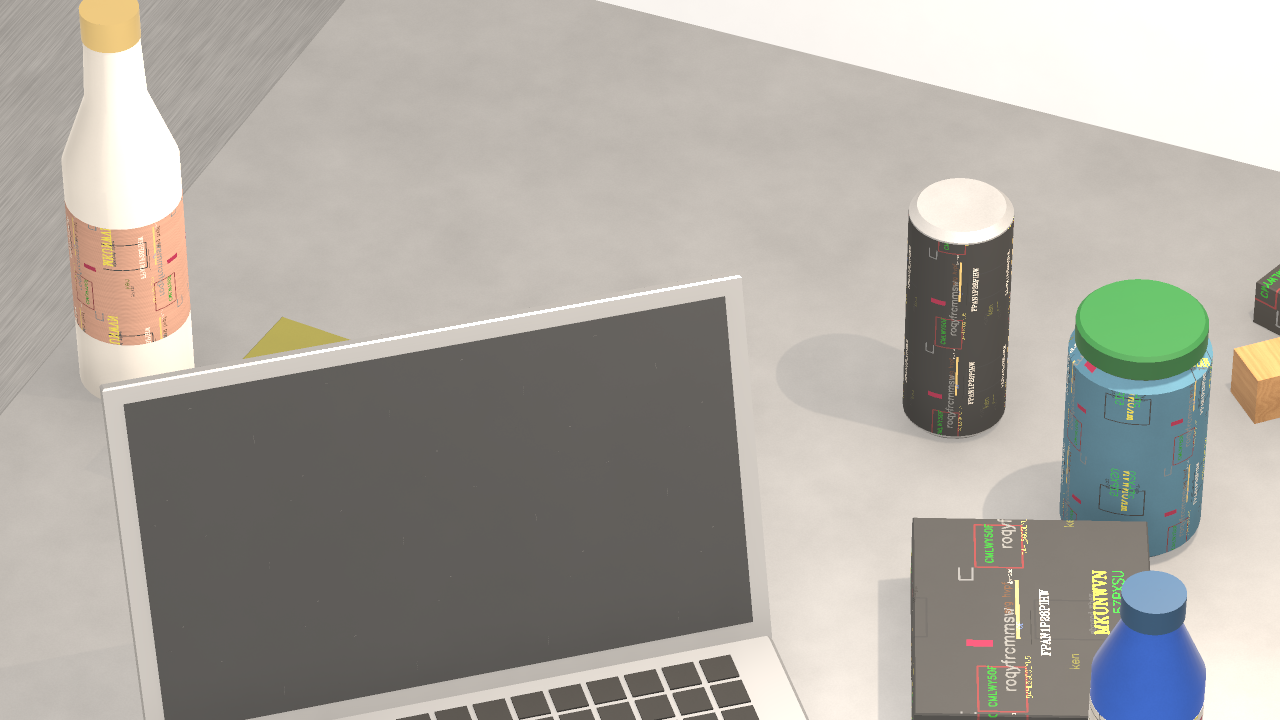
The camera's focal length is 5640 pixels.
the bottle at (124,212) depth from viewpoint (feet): 9.3
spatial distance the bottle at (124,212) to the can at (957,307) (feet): 1.4
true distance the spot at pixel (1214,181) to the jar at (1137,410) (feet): 1.1
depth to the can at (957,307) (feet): 9.3
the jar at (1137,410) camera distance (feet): 9.0
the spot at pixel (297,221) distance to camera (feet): 10.0
